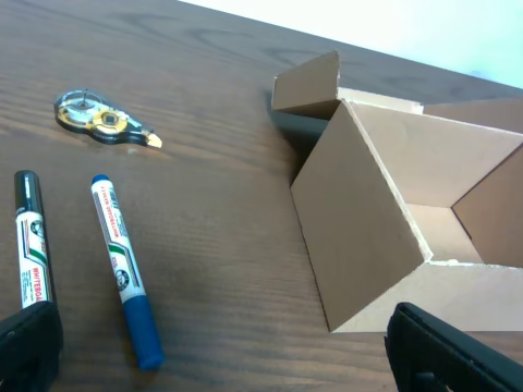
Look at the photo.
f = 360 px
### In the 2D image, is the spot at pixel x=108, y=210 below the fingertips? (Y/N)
N.

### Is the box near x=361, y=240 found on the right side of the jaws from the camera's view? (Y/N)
Y.

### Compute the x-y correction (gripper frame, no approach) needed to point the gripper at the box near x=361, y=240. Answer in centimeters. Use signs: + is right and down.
8.6, 4.8

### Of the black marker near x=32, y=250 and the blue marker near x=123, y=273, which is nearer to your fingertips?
blue marker

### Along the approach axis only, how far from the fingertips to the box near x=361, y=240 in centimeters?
11.3

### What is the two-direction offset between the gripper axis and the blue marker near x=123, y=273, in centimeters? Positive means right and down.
-5.9, 6.4

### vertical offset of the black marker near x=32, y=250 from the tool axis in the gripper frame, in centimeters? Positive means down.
4.8

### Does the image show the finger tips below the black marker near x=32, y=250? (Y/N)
Y.

